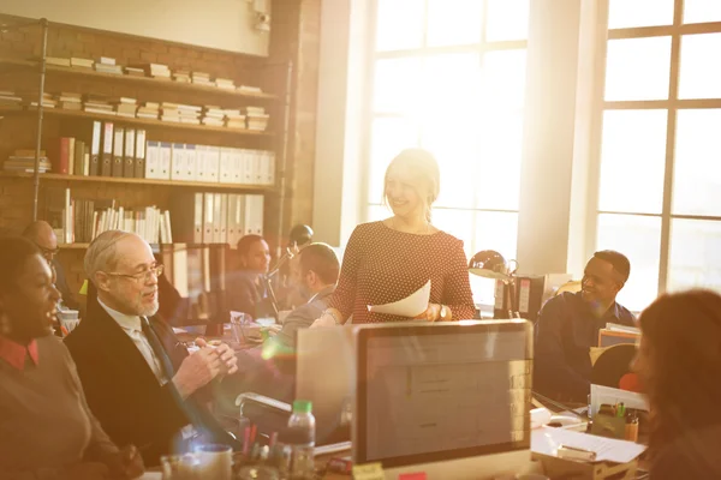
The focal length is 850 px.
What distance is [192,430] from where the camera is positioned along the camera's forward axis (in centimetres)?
261

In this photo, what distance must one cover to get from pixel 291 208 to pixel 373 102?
1147 mm

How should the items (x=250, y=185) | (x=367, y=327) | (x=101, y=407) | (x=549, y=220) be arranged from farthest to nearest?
(x=250, y=185), (x=549, y=220), (x=101, y=407), (x=367, y=327)

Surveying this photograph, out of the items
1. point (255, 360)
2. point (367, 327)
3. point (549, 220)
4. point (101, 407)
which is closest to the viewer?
point (367, 327)

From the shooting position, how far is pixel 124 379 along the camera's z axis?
2422 mm

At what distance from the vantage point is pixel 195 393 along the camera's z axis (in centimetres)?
270

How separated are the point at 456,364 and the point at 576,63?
14.2 feet

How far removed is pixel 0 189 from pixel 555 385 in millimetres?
4253

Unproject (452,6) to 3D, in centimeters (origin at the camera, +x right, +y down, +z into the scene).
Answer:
(73, -185, 672)

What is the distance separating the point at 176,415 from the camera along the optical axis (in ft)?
8.05

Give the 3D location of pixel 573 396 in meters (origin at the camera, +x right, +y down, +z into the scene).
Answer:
(0.84, 0.61, 3.33)

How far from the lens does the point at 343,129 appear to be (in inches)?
280

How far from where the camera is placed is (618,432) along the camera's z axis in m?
2.53

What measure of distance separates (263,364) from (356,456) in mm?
1496

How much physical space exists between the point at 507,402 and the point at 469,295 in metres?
1.16

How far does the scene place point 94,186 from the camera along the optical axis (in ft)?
21.1

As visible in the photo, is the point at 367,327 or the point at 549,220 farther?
the point at 549,220

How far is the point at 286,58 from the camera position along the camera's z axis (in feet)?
23.4

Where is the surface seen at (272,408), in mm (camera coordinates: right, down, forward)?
(-291, 556, 2799)

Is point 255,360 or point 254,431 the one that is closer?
point 254,431

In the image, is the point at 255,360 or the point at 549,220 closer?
the point at 255,360

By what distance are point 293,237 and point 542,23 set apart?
2.26m

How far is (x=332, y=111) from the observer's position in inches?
283
